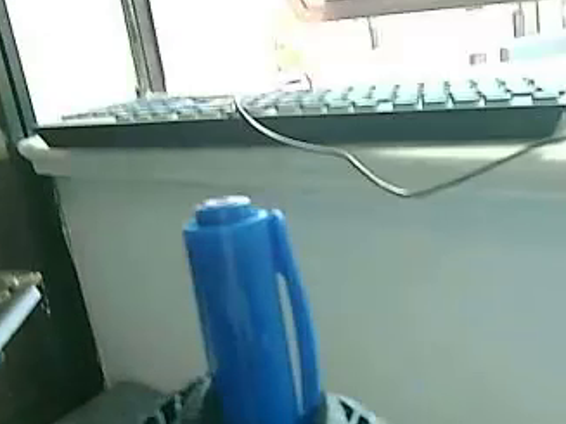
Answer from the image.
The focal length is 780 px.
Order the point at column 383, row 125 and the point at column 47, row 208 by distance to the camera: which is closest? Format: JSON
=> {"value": "point at column 383, row 125"}
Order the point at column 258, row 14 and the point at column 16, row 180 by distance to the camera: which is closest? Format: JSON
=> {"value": "point at column 16, row 180"}
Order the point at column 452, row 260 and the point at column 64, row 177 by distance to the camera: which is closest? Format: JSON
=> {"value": "point at column 452, row 260"}
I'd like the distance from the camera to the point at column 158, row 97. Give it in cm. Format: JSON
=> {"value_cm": 74.0}
